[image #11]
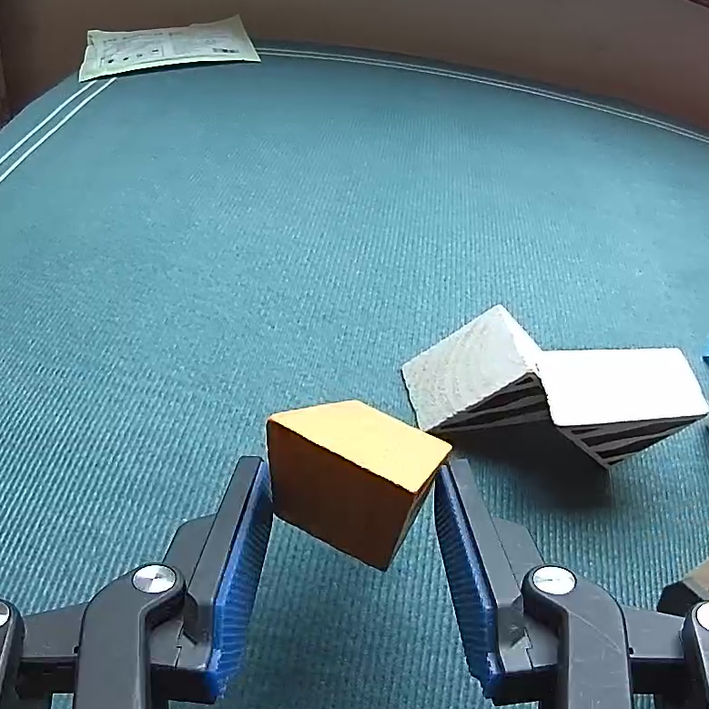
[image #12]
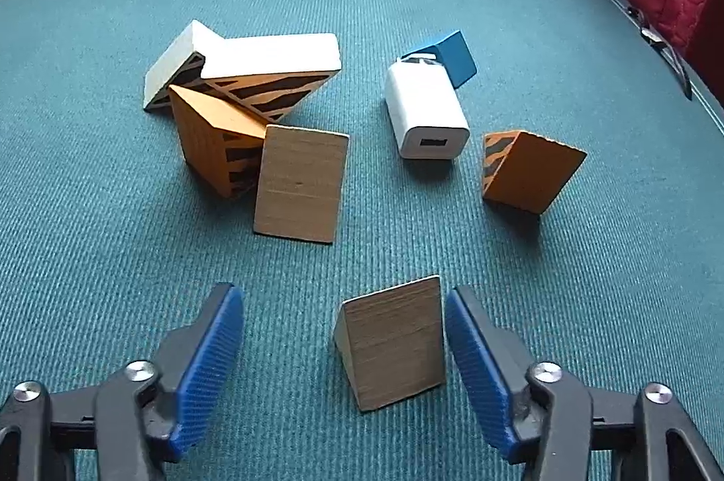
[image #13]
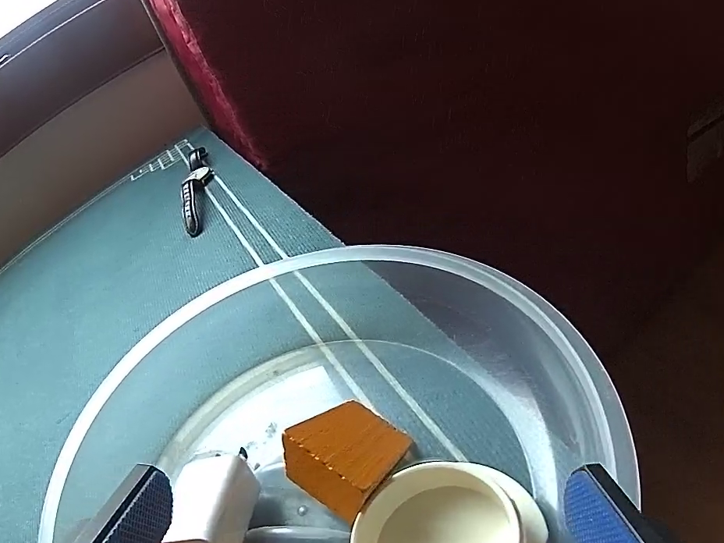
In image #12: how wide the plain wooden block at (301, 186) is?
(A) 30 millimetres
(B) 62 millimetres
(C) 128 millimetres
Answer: A
